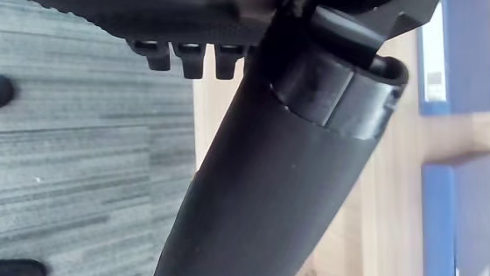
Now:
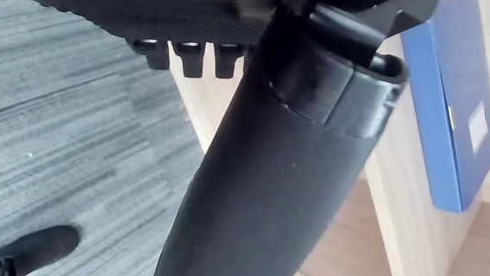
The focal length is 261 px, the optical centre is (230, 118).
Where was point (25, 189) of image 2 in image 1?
[18, 213]
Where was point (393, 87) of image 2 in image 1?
on the gripper
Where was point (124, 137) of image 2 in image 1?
[130, 186]
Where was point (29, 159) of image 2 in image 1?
[35, 183]
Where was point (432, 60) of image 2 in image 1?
[448, 220]
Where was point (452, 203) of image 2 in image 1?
out of view
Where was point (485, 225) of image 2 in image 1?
out of view
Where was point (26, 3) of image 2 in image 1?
[96, 47]
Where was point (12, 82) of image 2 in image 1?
[54, 109]
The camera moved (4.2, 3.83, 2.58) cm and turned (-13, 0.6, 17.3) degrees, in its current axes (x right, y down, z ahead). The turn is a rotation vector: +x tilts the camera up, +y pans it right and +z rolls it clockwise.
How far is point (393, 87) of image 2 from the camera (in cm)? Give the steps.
Match in image 1: it moves with the camera, so can't triangulate
Depth ~ 4.7 cm
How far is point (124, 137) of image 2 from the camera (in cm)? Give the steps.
Match in image 1: (130, 186)
Lens distortion: small
With the camera's turn undone = (130, 186) rotated by (13, -0.6, -17.3) degrees = (146, 152)
Disparity in x = 146 - 124 = 22 px
Pixels from centre = 146 - 230 = -84 px
Depth = (focal length * move right - pixels from centre * move ahead) / disparity = (261 * 4.2 - (-84) * 2.58) / 22 = (1096.2 - (-216.72)) / 22 = 1312.92 / 22 = 59.7 cm
